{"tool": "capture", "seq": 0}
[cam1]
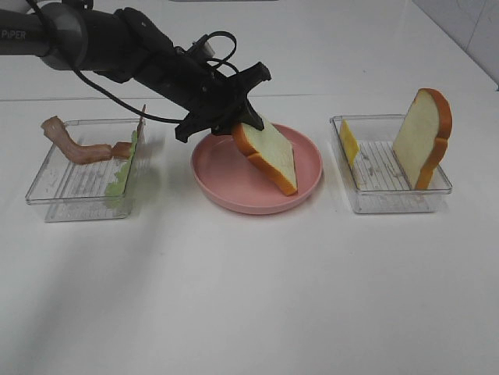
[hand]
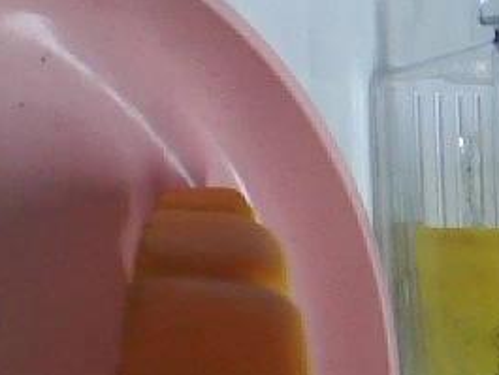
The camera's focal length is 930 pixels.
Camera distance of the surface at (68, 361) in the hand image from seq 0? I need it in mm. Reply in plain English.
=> The camera sees the surface at (68, 361) in the hand image from seq 0 at a depth of 192 mm.
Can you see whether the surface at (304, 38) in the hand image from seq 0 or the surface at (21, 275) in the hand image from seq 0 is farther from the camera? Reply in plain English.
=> Of the surface at (304, 38) in the hand image from seq 0 and the surface at (21, 275) in the hand image from seq 0, the camera is farther from the surface at (304, 38) in the hand image from seq 0.
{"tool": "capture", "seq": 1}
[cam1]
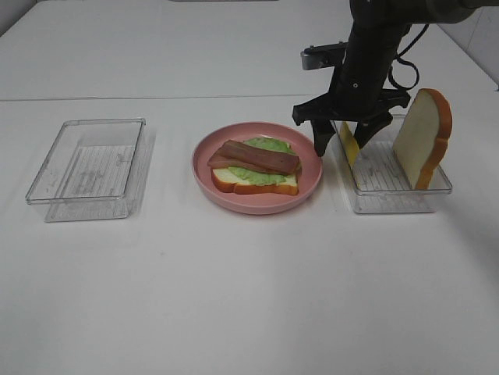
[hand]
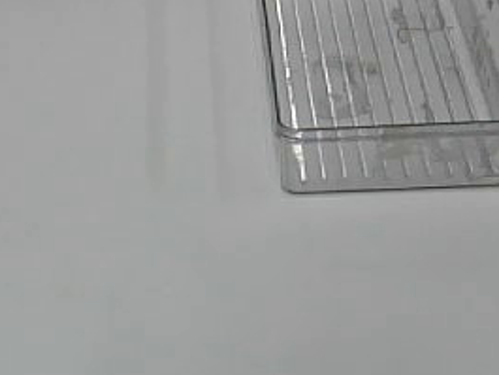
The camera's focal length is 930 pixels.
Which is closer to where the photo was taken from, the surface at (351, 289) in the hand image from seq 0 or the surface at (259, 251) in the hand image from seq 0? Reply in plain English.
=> The nearer to the camera, of the surface at (351, 289) in the hand image from seq 0 and the surface at (259, 251) in the hand image from seq 0, is the surface at (259, 251) in the hand image from seq 0.
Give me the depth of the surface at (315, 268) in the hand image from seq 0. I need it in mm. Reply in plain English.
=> The camera is separated from the surface at (315, 268) in the hand image from seq 0 by 226 mm.
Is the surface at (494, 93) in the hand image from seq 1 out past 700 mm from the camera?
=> no
